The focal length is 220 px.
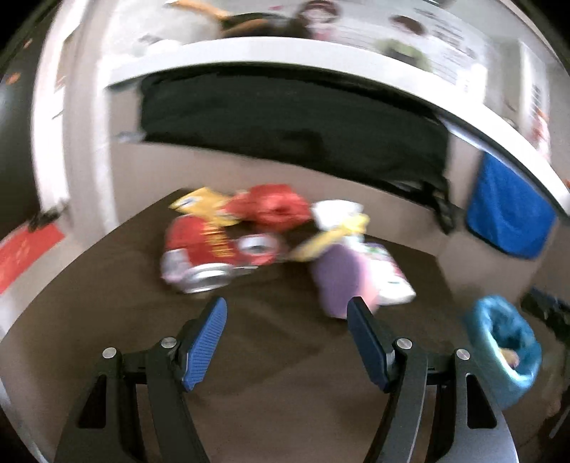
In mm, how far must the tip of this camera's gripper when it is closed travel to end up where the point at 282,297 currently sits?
113

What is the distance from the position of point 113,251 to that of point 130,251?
0.030 meters

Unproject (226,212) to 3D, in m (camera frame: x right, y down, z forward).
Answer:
(-0.104, -0.049, 0.374)

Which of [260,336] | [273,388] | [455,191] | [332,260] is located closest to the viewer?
[273,388]

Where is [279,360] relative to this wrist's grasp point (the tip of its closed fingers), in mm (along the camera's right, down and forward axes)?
(-5, 70, 43)

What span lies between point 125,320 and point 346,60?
454 mm

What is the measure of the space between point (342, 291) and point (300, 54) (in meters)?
0.360

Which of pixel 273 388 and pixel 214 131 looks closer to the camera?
pixel 273 388

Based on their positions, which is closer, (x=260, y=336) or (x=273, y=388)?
(x=273, y=388)

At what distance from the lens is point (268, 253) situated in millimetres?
281

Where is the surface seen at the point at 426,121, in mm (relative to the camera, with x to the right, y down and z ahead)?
(241, -204, 278)

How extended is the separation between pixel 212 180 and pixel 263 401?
0.418 metres

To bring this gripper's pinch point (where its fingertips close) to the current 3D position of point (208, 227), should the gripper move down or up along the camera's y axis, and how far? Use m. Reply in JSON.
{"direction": "up", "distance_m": 0.050}

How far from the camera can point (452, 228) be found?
1.055ft

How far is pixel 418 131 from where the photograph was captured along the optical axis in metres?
0.288

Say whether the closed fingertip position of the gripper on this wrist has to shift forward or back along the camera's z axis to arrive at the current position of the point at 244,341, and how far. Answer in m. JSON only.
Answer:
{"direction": "forward", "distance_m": 0.053}

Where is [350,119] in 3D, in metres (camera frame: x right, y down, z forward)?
(0.107, -0.198, 0.311)

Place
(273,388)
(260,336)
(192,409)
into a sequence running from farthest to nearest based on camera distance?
(260,336) > (273,388) > (192,409)

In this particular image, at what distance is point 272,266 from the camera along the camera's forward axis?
0.283m

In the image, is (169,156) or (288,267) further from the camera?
(169,156)

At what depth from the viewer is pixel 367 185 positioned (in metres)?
0.370

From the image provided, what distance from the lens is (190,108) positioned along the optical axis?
35.8cm

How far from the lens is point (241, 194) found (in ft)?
1.379

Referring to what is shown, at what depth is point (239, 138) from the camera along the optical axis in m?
0.366

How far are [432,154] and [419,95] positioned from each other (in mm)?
104

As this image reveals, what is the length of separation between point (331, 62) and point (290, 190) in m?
0.232

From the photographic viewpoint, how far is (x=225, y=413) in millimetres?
123
